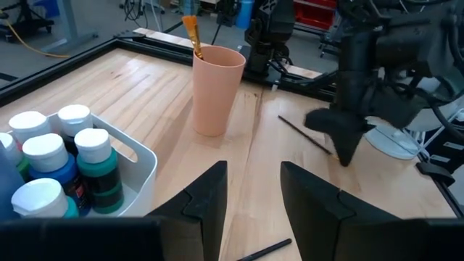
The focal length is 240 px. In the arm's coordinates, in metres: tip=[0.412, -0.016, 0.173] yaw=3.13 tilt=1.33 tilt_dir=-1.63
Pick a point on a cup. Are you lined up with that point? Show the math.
Cup: at (218, 71)
Spot straight below the gripper: below the image
Gap right in the image ≈ -0.025 m
Gap up in the image ≈ 0.227 m
Image right, in the arm's axes = (cos(yaw), sin(yaw)) = (cos(3.13), sin(3.13)) = (-1.000, 0.012)
Image up, in the arm's axes = (-sin(yaw), cos(yaw)) = (-0.012, -1.000)
Move = gap right * image right + gap up * image up = -0.025 * (-1.000, 0.012) + 0.227 * (-0.012, -1.000) = (0.022, -0.227) m
New position = tip + move = (0.412, -0.016) + (0.022, -0.227) = (0.434, -0.243) m
Distance to move = sqrt(0.022^2 + (-0.227)^2) = 0.228 m
Lined up (within 0.02 m)? 0.228 >= 0.02, so no
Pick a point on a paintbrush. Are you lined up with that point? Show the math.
Paintbrush: at (189, 19)
Spot straight below the gripper: below the image
Gap right in the image ≈ -0.073 m
Gap up in the image ≈ 0.250 m
Image right, in the arm's axes = (cos(yaw), sin(yaw)) = (cos(3.13), sin(3.13)) = (-1.000, 0.012)
Image up, in the arm's axes = (-sin(yaw), cos(yaw)) = (-0.012, -1.000)
Move = gap right * image right + gap up * image up = -0.073 * (-1.000, 0.012) + 0.250 * (-0.012, -1.000) = (0.070, -0.251) m
New position = tip + move = (0.412, -0.016) + (0.070, -0.251) = (0.482, -0.267) m
Distance to move = sqrt(0.070^2 + (-0.251)^2) = 0.261 m
Lined up (within 0.02 m)? 0.261 >= 0.02, so no
